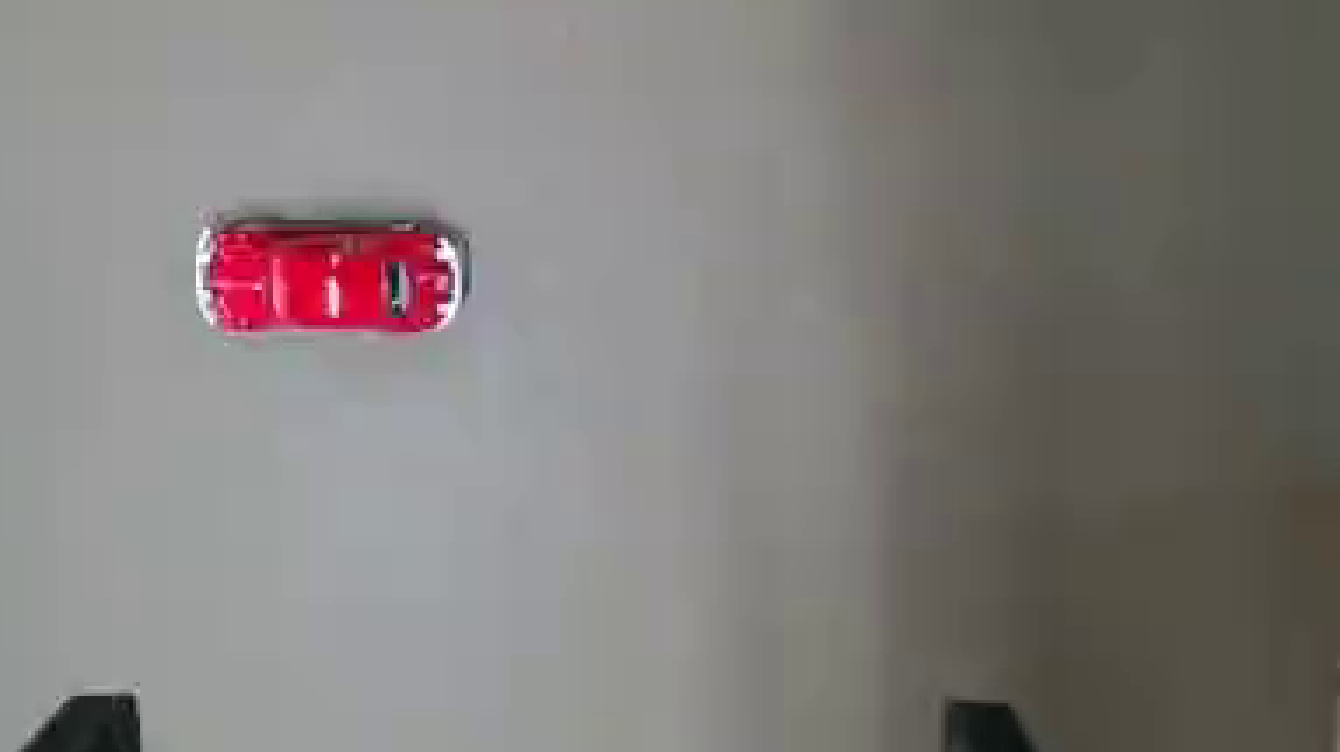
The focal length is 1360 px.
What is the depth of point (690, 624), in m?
0.634
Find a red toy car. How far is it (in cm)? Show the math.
Position in the image: (334, 278)
Opposite edges: (197, 276), (470, 276)
Size in pixels = 470 − 197 = 273 px
Real size ≈ 12.0 cm
Depth = focal length × real size / size in pixels = 1360 × 12.0 / 273 = 59.8 cm
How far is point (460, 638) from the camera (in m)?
0.640
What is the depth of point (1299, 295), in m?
0.597
